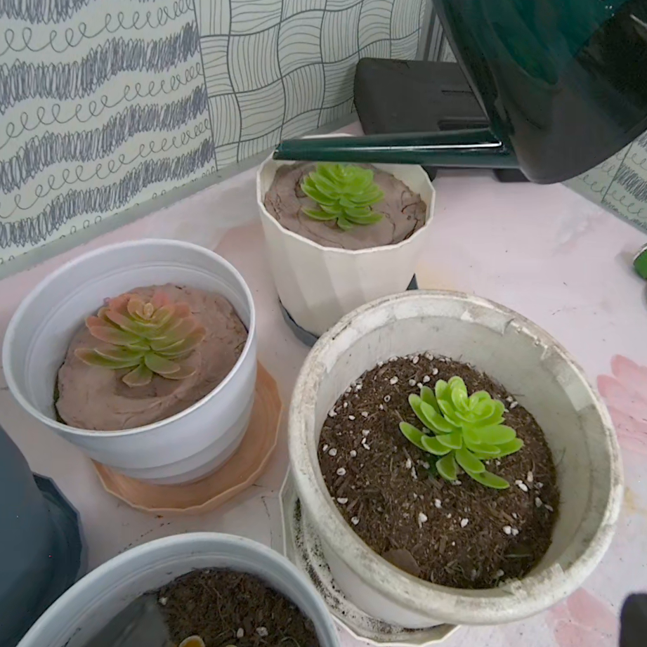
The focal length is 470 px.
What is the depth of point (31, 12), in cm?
36.2
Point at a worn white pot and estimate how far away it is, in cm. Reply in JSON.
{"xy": [457, 308], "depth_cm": 28.5}
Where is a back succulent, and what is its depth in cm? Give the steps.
Location: (342, 193)
Endpoints: (302, 191), (380, 201)
Span in the image = √((380 − 302)² + (201 − 191)²) = 79 px
Physical span ≈ 5.9 cm
Distance = focal length × physical span ÷ span in the image = 470 × 5.9 ÷ 79 = 35.1 cm
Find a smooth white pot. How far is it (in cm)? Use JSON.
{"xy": [136, 440], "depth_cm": 23.4}
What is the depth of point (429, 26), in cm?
71.6
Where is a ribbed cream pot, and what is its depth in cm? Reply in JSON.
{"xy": [342, 273], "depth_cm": 33.1}
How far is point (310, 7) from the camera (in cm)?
55.0
